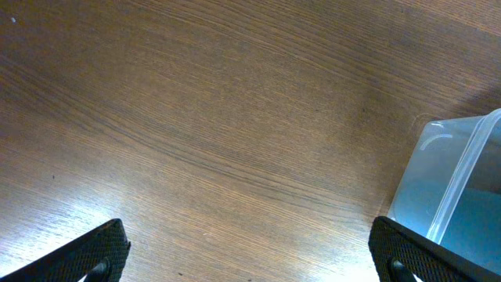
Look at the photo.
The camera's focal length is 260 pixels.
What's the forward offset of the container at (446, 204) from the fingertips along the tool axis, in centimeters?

8.7 cm

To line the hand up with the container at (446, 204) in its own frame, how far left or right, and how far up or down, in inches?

right by 6.2 in, down by 2.4 in

